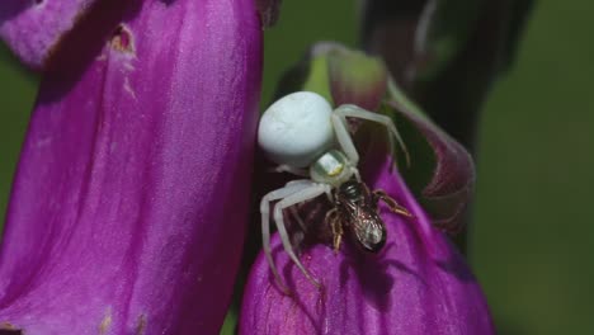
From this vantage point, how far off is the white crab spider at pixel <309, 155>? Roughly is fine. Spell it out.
Nineteen centimetres

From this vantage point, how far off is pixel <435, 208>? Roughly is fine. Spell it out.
Nineteen centimetres

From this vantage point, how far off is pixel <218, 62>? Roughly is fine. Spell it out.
Eighteen centimetres

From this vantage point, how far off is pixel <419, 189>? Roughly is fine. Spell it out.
Twenty centimetres

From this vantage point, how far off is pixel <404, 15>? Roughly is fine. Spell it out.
Twenty-two centimetres

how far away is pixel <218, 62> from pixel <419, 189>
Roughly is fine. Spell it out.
Three centimetres

